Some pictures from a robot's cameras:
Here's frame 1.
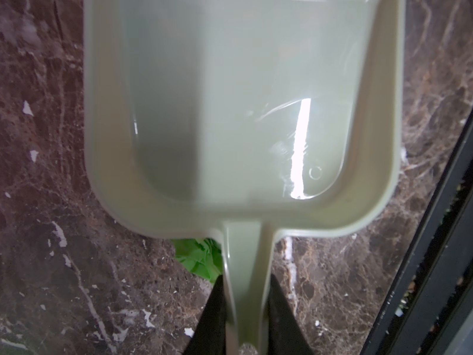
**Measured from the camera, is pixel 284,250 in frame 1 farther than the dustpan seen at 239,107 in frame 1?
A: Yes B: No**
A

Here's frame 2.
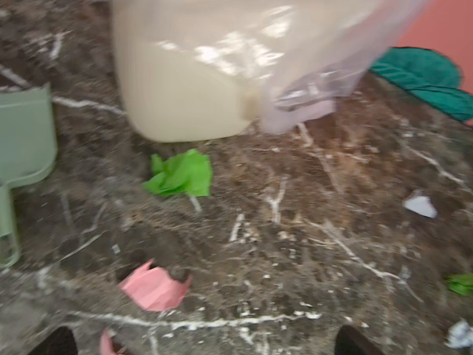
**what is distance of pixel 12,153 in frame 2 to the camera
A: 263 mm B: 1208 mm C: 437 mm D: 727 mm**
A

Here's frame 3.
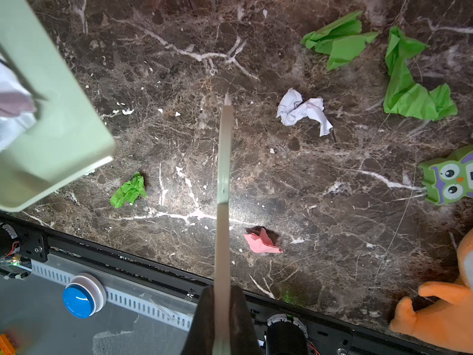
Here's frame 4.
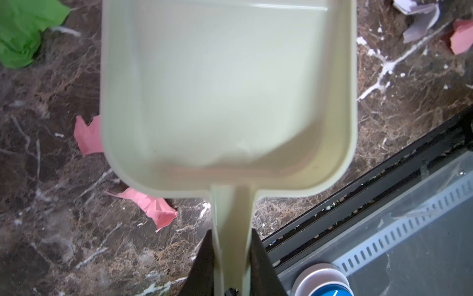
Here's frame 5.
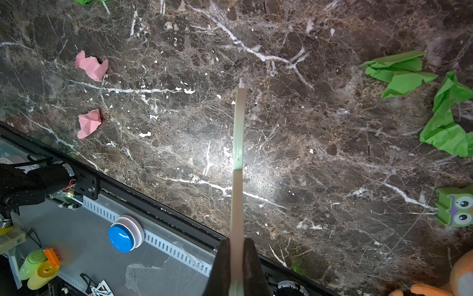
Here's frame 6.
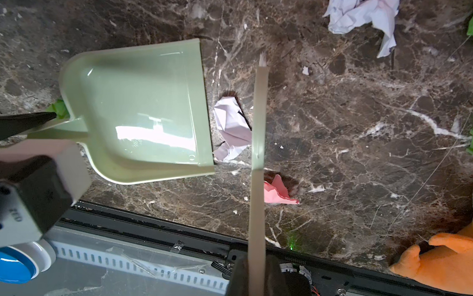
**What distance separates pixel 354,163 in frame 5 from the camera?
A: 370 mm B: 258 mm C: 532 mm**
B

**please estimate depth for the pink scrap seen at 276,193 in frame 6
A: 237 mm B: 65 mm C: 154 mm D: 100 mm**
A

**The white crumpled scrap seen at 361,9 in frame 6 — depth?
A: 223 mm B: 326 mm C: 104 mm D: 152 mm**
D

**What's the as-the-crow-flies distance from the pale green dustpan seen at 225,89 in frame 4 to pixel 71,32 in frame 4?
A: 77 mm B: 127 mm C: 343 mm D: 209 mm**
D

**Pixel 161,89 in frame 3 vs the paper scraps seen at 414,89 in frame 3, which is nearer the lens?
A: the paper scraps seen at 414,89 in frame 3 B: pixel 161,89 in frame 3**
A

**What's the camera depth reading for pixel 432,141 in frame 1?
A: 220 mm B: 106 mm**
B

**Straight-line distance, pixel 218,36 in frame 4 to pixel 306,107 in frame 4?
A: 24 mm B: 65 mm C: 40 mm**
B

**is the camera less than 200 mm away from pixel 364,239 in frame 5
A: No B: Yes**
A

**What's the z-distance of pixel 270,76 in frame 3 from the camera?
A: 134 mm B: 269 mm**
B

